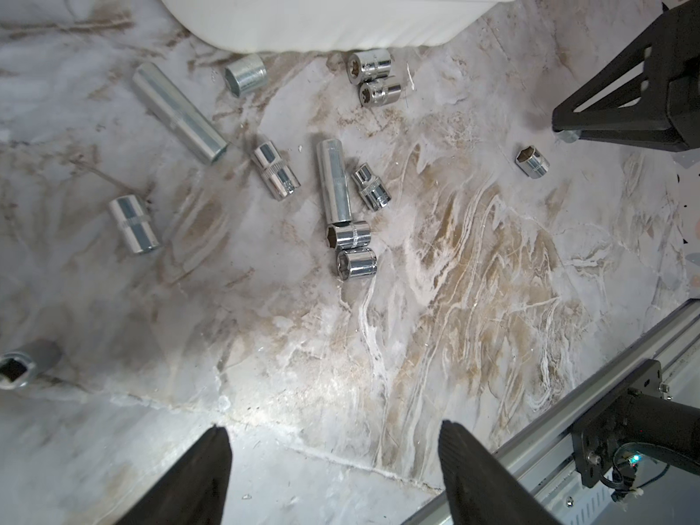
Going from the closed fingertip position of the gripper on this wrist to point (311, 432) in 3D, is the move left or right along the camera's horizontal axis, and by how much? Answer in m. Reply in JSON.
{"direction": "left", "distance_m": 0.021}

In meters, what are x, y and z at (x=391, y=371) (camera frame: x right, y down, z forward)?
(0.030, 0.075, 0.215)

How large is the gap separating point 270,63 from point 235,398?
187 millimetres

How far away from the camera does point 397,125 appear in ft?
0.73

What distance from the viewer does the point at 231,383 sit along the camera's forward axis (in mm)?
164

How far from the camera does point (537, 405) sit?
297 millimetres

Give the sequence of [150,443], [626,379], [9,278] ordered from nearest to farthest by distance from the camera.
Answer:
[9,278] → [150,443] → [626,379]

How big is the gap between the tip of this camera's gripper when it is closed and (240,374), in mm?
94

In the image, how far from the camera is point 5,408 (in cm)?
12.0

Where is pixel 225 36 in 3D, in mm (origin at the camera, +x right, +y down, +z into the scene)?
(-63, -106, 149)

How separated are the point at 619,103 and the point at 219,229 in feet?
1.03

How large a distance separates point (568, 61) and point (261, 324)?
39.7 centimetres

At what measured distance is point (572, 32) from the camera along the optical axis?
0.33 m

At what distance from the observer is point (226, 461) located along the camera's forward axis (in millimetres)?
90

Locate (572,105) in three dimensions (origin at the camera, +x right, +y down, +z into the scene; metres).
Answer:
(0.177, -0.117, 0.250)

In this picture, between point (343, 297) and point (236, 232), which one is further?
point (343, 297)

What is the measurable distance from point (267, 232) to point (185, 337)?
7.0cm

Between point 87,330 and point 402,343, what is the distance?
0.19 metres

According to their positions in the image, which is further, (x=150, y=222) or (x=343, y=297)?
(x=343, y=297)

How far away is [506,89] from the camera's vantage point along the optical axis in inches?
11.10

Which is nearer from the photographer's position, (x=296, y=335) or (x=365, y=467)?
(x=296, y=335)

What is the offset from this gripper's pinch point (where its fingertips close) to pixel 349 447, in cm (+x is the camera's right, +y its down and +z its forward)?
(0.4, 6.5, 10.4)

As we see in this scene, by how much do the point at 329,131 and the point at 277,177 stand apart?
56mm

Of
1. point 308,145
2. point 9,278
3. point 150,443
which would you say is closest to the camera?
point 9,278

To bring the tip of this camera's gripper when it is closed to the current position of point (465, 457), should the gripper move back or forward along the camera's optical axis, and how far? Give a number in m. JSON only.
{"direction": "back", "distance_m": 0.017}

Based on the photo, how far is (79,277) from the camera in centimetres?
13.3

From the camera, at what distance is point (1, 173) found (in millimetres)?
122
